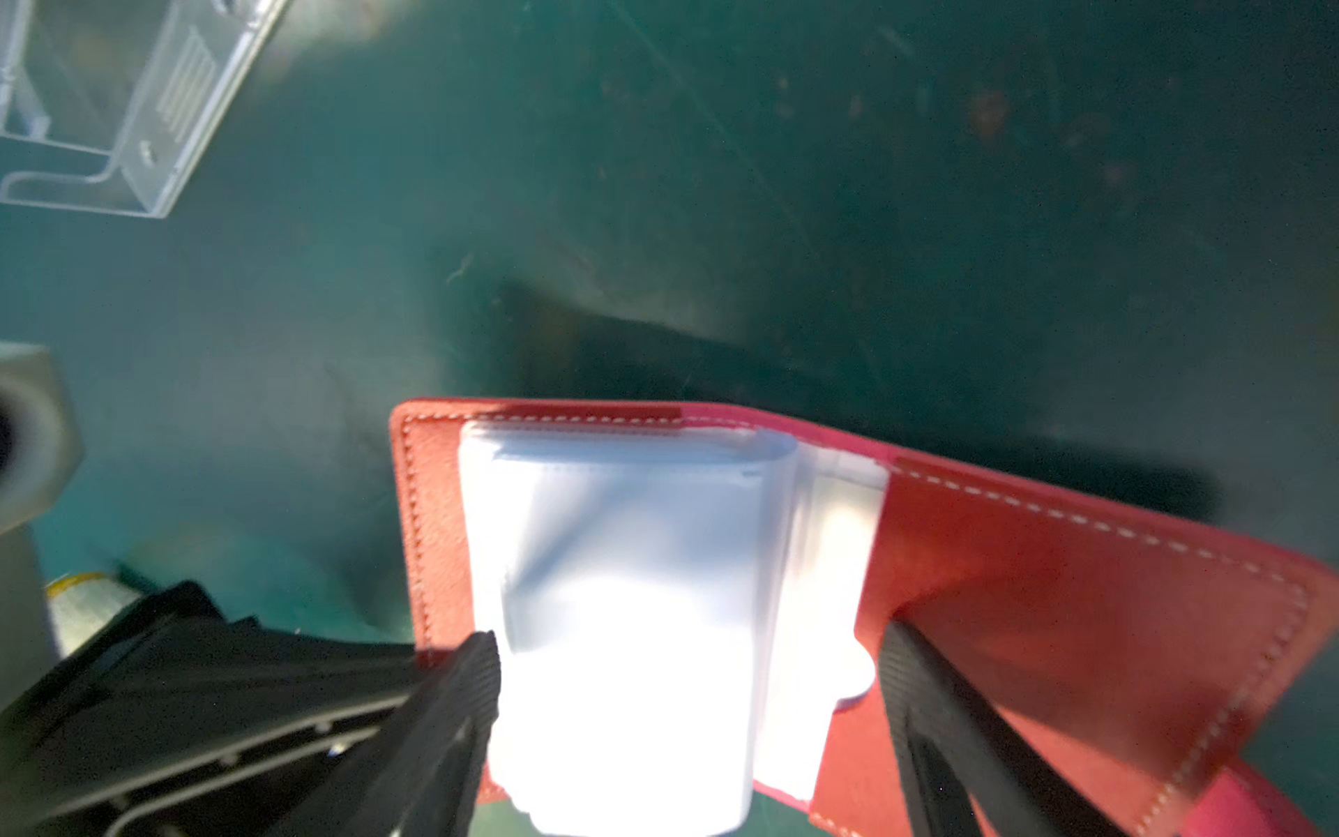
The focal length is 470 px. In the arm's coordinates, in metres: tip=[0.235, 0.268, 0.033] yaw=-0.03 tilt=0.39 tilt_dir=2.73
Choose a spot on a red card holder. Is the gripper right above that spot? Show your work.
Red card holder: pixel (1132, 629)
Going straight down, the gripper lands at: (693, 671)
Error right in the image ≈ 0.071 m
Error up in the image ≈ 0.019 m
Image right, in the arm's axes = (cos(yaw), sin(yaw)) = (cos(-0.03), sin(-0.03)) = (1.000, -0.030)
Image up, in the arm's axes = (-sin(yaw), cos(yaw)) = (0.030, 1.000)
Move = error right × image right + error up × image up = 0.071 × (1.000, -0.030) + 0.019 × (0.030, 1.000) = (0.072, 0.017) m
Target = tip + move = (0.235, 0.268) + (0.072, 0.017) = (0.307, 0.285) m
Length of the move = √(0.072² + 0.017²) = 0.074 m
Lined up (within 0.02 m)? 0.074 ≥ 0.02, so no
